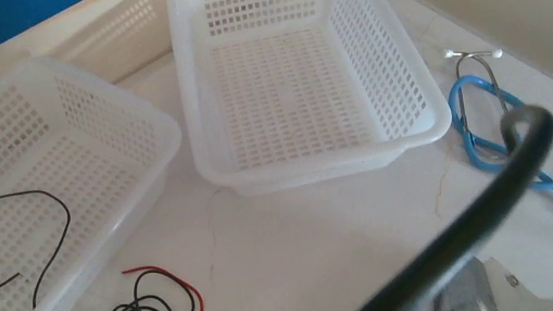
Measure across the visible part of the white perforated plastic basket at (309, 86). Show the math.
True size ≈ 26.6 cm
Opposite edges: (182, 92), (411, 42)
Size in pixels = √((411 - 182)² + (92 - 42)²) = 234 px
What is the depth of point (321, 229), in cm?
48.8
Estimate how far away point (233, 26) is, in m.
0.645
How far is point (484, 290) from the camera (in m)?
0.190
